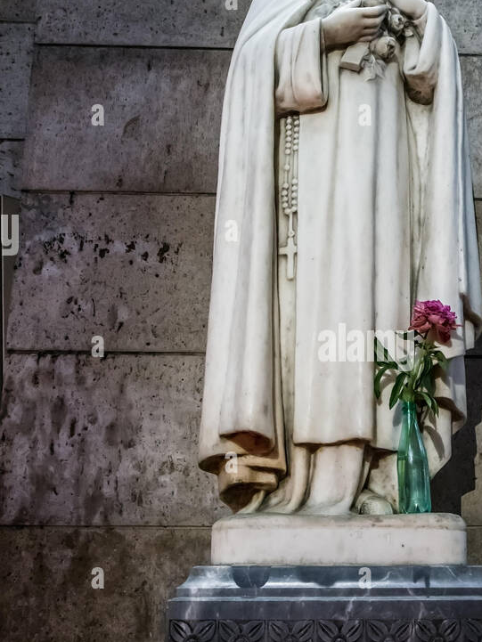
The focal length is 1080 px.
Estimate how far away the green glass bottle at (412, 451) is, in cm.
332.2
